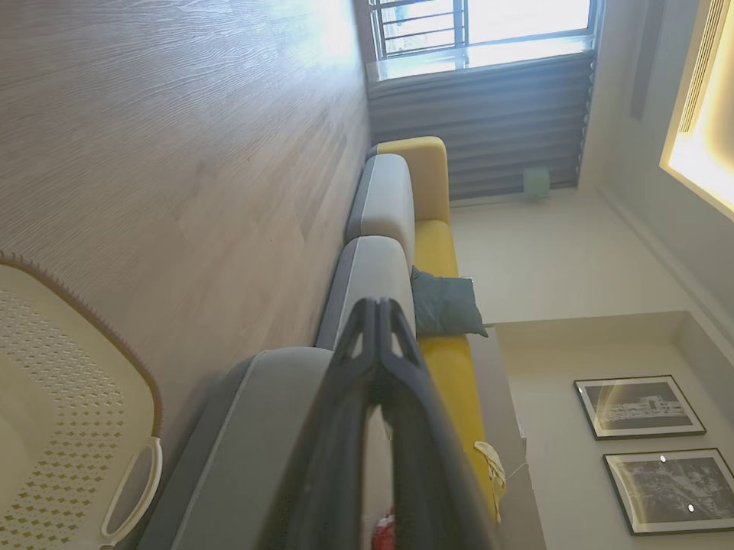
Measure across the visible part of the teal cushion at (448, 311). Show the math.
Real size ≈ 34.0 cm
Edge pixels: (448, 335), (449, 278)
Apparent size = √((449 - 448)² + (335 - 278)²) = 57 px
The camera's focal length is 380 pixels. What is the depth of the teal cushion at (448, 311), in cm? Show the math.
Depth = focal length × real size / apparent size = 380 × 34.0 / 57 = 226.7 cm
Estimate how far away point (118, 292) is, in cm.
58.9
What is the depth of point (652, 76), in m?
2.890
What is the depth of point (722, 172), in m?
2.561
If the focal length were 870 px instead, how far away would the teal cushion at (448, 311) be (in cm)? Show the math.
Depth = focal length × real size / apparent size = 870 × 34.0 / 57 = 518.9 cm
